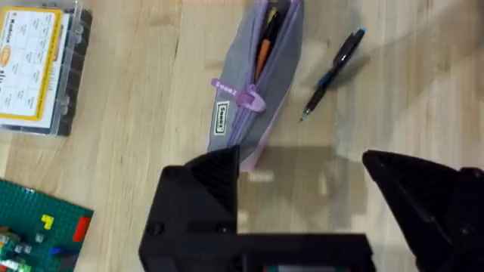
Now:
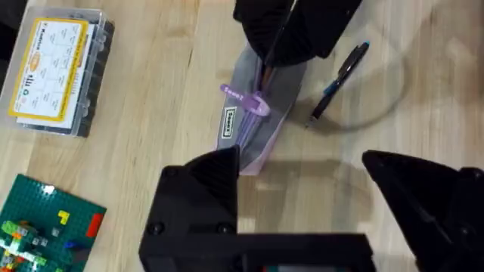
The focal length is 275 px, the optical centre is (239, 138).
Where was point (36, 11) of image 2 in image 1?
[4, 1]
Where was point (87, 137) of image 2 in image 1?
[68, 136]
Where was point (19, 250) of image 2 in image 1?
[1, 258]
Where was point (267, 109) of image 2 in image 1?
[262, 104]
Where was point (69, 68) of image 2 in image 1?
[44, 62]
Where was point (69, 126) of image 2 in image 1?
[48, 125]
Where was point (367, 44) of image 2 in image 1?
[362, 31]
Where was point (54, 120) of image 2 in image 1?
[31, 119]
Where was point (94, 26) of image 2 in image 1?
[70, 15]
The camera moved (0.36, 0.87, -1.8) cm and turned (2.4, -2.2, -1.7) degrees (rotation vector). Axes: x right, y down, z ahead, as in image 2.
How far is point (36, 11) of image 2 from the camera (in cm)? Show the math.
Same point in image 1: (4, 1)
Lens distortion: small
With the camera's turn undone = (4, 1) rotated by (-2.4, 2.2, 1.7) degrees = (30, 13)
Parallax in x = 30 - 36 = -6 px, too small to triangulate
Depth ≈ 43.7 cm
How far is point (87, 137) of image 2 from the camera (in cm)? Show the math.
Same point in image 1: (68, 136)
Lens distortion: small
With the camera's turn undone = (68, 136) rotated by (-2.4, 2.2, 1.7) degrees = (82, 143)
Parallax in y = 143 - 137 = 6 px, too small to triangulate
Depth ≈ 42.3 cm
